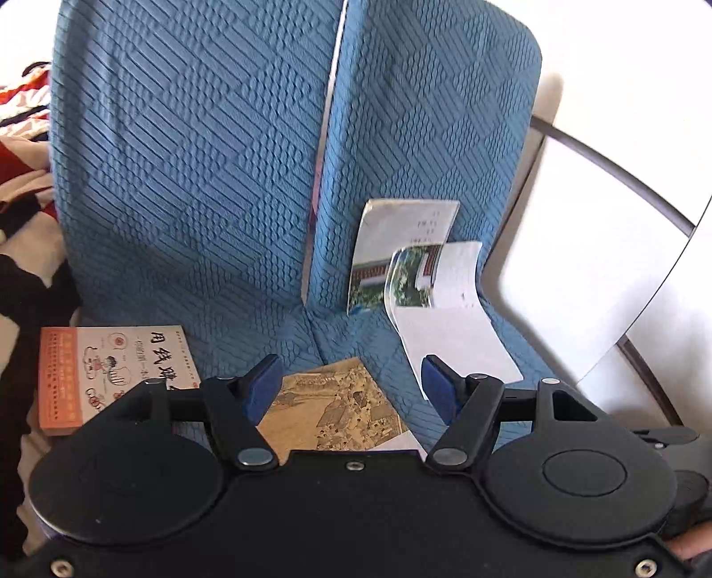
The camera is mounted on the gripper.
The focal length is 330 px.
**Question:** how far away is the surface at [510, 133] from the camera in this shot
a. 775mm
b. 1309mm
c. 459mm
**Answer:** c

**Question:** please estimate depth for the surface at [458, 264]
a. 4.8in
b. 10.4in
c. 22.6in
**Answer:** c

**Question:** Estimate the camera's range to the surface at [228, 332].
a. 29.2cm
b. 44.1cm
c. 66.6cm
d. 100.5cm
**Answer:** b

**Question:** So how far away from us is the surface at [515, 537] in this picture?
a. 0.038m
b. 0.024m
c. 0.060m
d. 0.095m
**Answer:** a

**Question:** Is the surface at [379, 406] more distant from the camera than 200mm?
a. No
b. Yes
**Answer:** b

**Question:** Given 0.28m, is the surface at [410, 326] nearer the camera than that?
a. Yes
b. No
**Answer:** b

